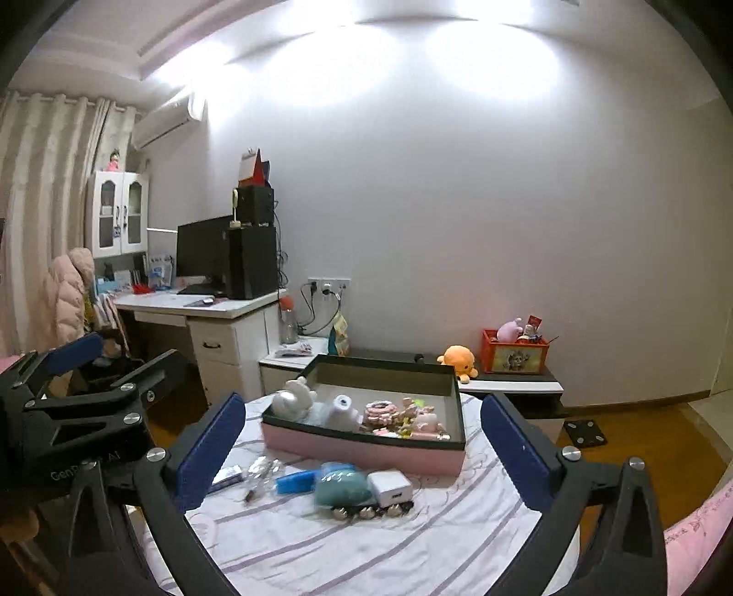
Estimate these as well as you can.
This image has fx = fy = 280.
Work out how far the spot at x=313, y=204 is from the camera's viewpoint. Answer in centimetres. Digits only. 146.9
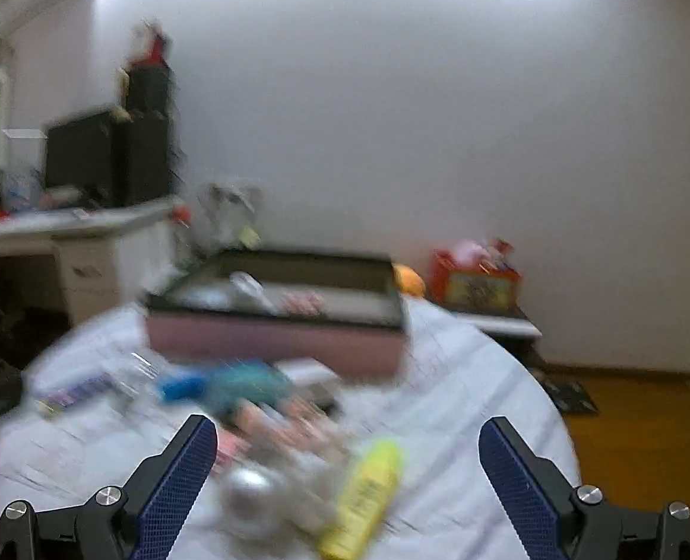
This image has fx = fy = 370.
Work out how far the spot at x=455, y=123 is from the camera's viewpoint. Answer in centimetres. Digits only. 133.9
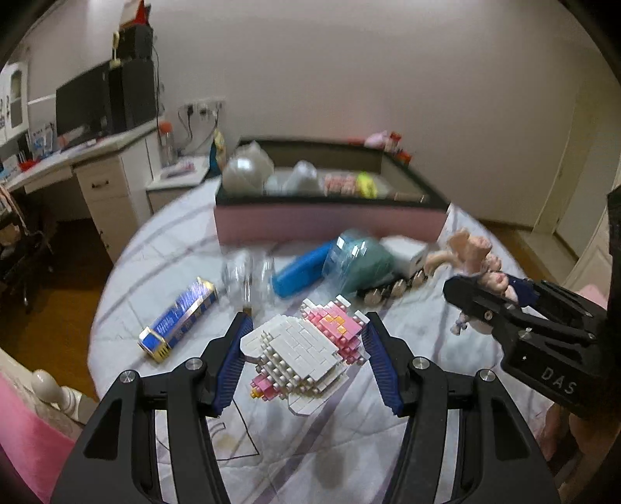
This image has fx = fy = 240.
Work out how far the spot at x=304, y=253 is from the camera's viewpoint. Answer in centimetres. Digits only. 24.9
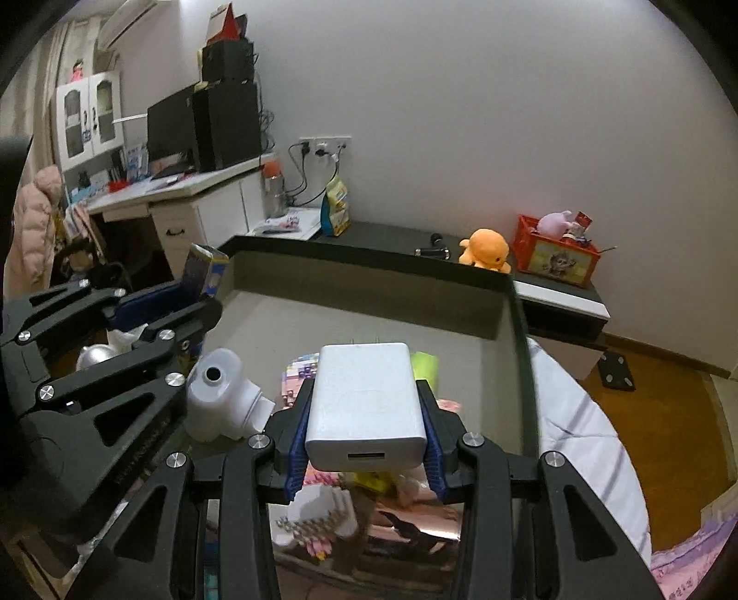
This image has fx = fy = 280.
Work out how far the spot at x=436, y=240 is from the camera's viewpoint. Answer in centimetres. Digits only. 103.3
